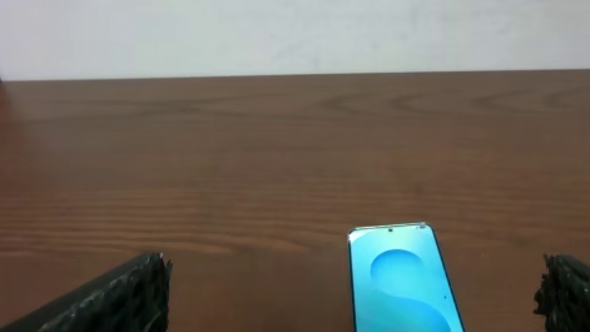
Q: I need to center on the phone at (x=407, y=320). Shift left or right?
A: right
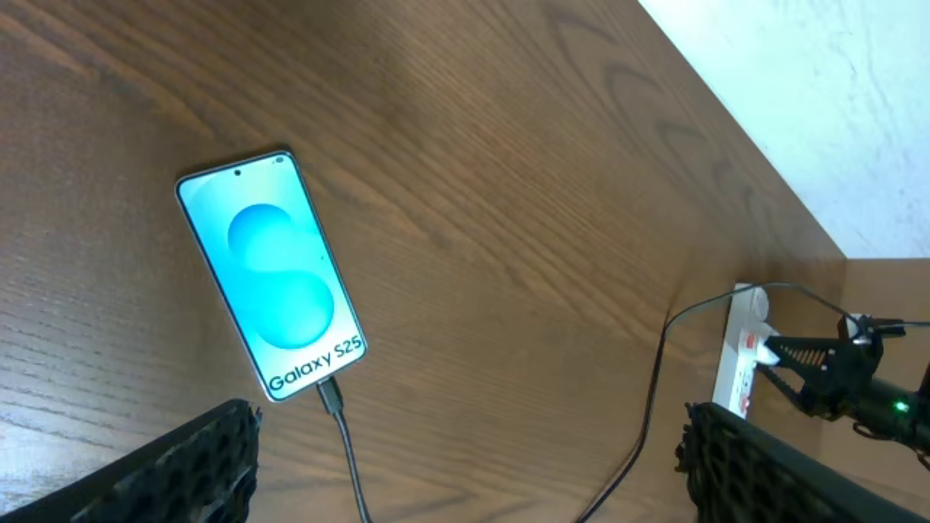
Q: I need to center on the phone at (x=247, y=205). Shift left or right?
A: left
